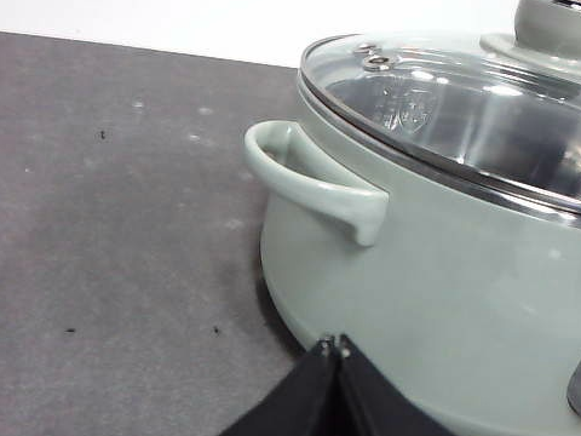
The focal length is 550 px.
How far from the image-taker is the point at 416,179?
0.657ft

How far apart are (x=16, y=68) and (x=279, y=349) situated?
46.3 centimetres

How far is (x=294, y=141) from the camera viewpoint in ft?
0.82

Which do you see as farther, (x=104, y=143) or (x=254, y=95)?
(x=254, y=95)

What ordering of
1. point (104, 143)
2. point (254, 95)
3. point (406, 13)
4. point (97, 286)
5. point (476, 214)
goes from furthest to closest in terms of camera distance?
point (406, 13)
point (254, 95)
point (104, 143)
point (97, 286)
point (476, 214)

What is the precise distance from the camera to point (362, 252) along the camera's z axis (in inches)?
8.86

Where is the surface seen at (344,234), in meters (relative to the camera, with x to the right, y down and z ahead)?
(0.023, 0.007, 0.229)

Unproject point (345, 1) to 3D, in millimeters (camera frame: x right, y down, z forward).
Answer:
(76, -296, 766)

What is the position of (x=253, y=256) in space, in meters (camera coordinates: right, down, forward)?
(-0.025, 0.026, 0.372)

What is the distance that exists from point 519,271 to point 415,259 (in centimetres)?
3.8

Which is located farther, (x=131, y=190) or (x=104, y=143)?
(x=104, y=143)

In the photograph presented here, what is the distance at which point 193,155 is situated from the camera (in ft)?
1.61

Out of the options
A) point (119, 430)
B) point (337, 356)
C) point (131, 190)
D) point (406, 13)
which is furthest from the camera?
point (406, 13)

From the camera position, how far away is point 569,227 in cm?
18.2

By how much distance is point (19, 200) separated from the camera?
0.39 meters

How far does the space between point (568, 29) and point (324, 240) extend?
14.6cm

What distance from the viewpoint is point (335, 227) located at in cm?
23.2

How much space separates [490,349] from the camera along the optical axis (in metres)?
0.21

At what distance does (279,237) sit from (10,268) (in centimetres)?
16.1

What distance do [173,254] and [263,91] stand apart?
357 mm

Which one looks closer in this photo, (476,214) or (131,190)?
(476,214)

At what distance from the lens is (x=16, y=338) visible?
28.3 cm

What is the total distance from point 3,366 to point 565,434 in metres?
0.26
